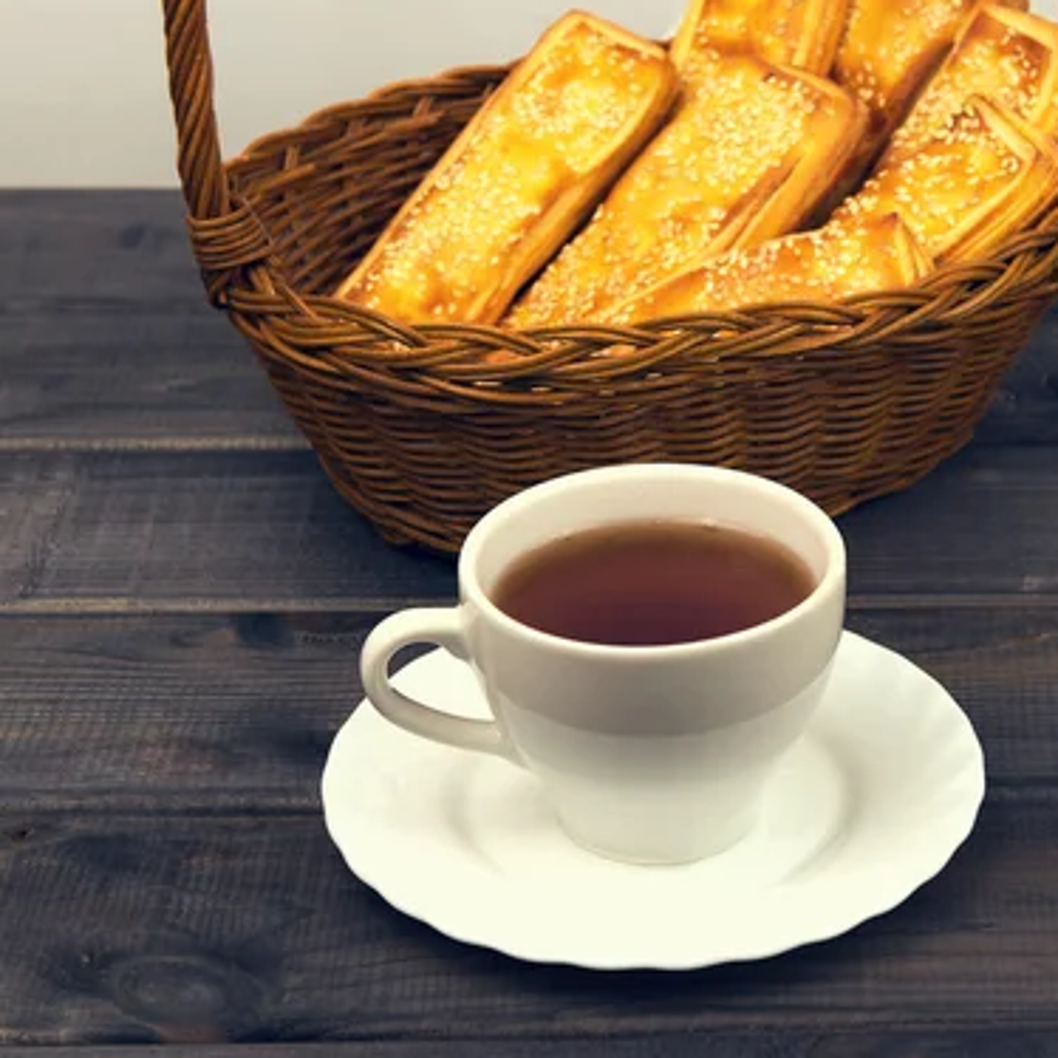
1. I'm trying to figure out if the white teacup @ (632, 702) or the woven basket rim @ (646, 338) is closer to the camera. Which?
the white teacup
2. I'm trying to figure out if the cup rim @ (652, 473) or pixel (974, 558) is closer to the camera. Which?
the cup rim @ (652, 473)
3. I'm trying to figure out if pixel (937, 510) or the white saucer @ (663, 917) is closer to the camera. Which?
the white saucer @ (663, 917)
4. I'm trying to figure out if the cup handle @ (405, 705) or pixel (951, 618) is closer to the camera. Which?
the cup handle @ (405, 705)
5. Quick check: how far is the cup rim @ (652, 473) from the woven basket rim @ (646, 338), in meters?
about 0.089m
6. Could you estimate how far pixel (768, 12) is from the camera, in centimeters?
about 103.2cm
